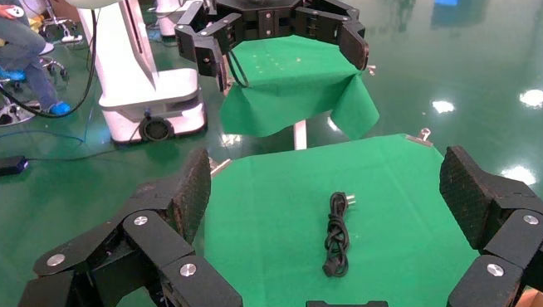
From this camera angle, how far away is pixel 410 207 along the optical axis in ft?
2.527

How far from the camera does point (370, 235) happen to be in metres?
0.719

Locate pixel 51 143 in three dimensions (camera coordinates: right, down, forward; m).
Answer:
(-1.378, -0.069, 2.394)

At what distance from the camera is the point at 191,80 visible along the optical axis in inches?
94.88

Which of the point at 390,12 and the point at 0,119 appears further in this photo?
the point at 390,12

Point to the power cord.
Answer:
[336, 235]

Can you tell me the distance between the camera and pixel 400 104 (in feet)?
7.593

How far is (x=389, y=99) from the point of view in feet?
7.787

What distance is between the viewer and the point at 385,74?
8.764 ft

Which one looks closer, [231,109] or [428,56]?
[231,109]

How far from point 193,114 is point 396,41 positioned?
1.946 meters

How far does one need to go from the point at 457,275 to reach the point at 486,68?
101.22 inches

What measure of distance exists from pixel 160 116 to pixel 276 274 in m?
1.859

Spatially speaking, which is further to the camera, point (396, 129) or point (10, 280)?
point (396, 129)

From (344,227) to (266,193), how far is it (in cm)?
22.3

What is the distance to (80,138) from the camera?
240.8cm

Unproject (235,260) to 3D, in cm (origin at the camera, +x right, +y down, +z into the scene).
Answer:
(-6.7, 20.3, 70.3)

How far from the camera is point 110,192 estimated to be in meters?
1.968
